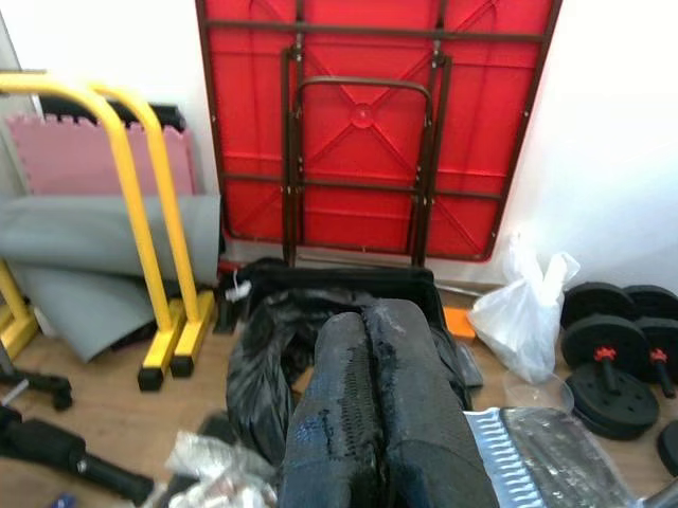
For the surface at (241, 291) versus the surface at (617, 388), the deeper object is the surface at (241, 291).
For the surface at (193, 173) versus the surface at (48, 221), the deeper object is the surface at (193, 173).
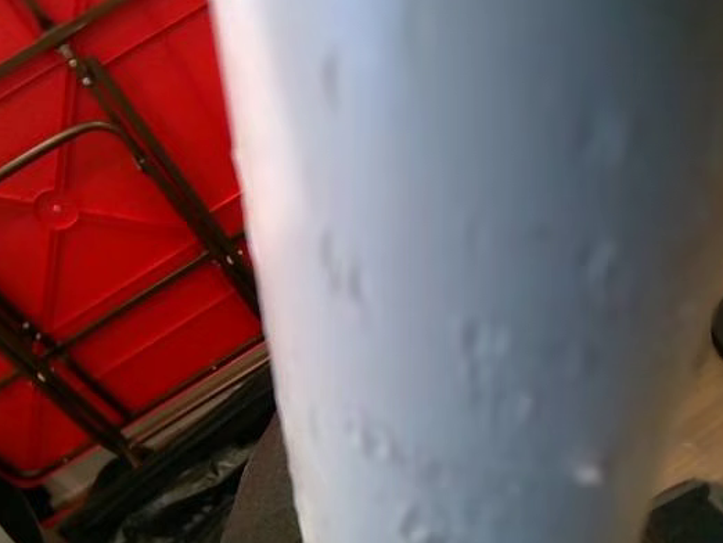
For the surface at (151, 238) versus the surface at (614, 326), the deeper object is the surface at (151, 238).
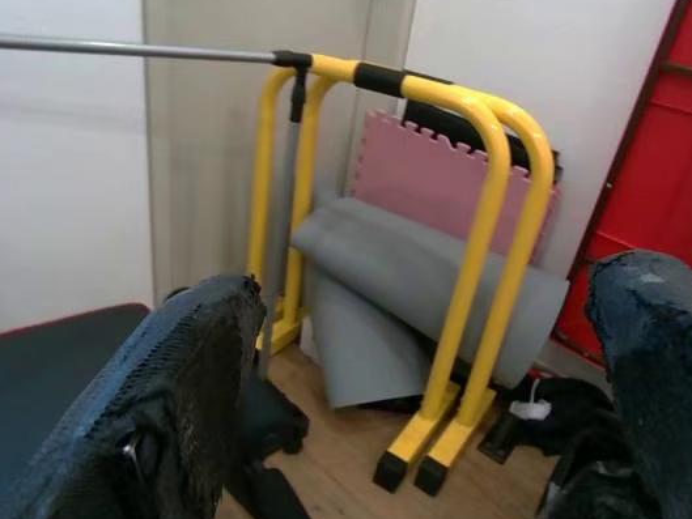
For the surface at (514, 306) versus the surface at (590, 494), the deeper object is the surface at (514, 306).
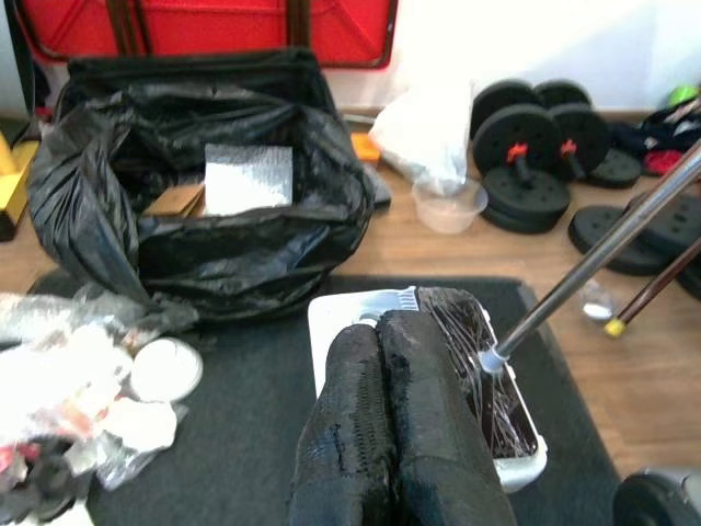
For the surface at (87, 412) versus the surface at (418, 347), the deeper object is the surface at (87, 412).
